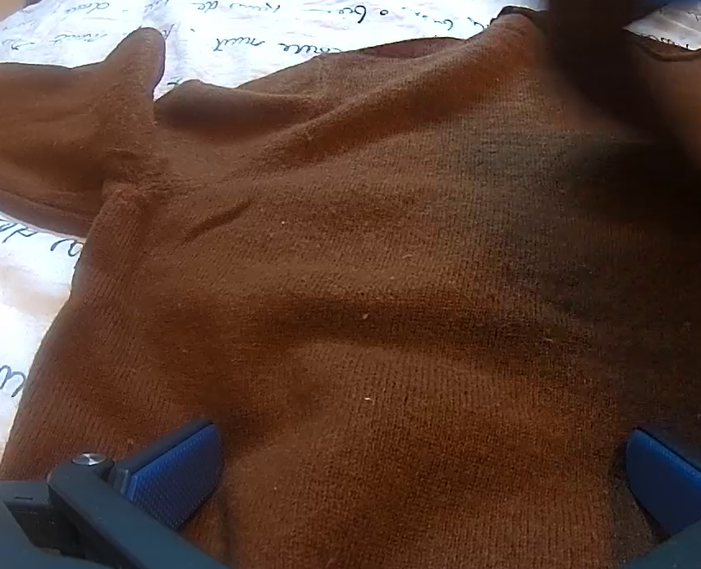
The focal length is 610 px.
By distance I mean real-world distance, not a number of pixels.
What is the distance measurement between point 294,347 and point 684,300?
11.5cm

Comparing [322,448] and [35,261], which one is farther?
[35,261]

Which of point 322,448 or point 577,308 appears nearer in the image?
point 322,448

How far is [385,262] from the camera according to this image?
0.601 ft

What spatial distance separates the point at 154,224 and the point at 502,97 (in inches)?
6.79

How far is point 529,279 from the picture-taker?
0.173 m

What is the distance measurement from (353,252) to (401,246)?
15 mm

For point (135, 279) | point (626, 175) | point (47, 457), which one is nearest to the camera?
point (47, 457)

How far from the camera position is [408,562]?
113 mm

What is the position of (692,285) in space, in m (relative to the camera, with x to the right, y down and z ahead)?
(0.105, 0.000, 0.167)

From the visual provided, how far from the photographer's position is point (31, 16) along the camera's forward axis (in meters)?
0.495

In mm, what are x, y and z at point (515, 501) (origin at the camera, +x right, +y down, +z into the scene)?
(34, 46, 121)

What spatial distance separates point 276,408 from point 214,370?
0.073 ft

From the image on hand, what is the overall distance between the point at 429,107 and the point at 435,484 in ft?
0.605

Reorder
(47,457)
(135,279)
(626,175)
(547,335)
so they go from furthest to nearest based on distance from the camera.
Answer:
1. (626,175)
2. (135,279)
3. (547,335)
4. (47,457)

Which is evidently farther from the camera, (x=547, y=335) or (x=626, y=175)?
(x=626, y=175)

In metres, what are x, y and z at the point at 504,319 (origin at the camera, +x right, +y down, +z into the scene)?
(0.042, 0.010, 0.162)

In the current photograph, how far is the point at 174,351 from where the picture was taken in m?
0.162

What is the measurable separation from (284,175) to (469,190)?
6.9 centimetres

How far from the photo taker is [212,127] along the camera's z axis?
26.6 centimetres

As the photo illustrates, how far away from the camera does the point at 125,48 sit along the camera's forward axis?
0.902 ft

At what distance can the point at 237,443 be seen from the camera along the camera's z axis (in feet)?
0.459

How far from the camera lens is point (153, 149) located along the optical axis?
8.75 inches
